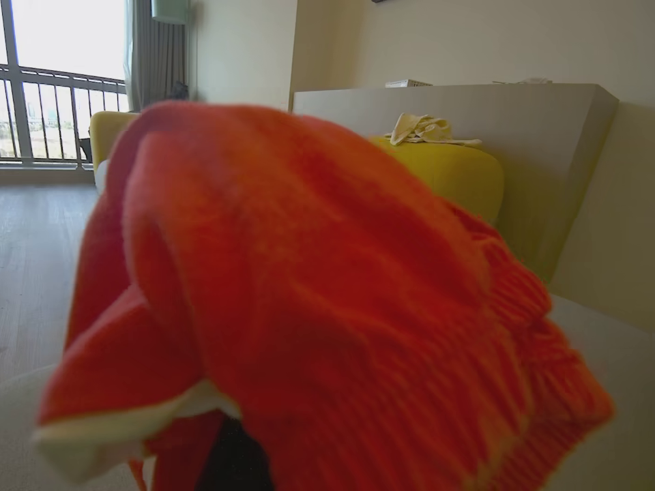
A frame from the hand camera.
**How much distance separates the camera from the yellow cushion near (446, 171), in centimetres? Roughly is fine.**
Somewhere near 85 centimetres.

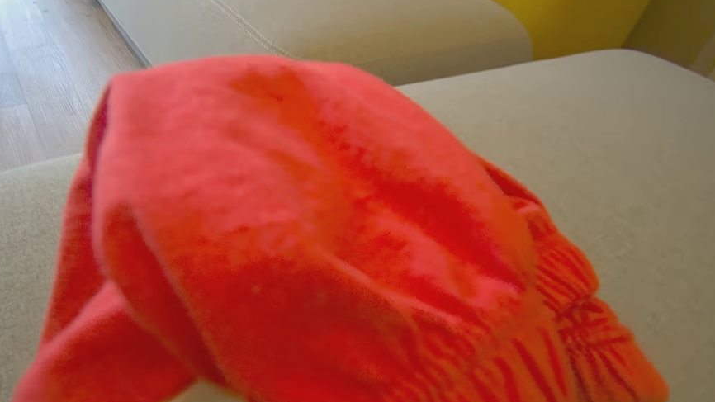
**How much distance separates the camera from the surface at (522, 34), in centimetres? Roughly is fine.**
Somewhere near 70 centimetres.

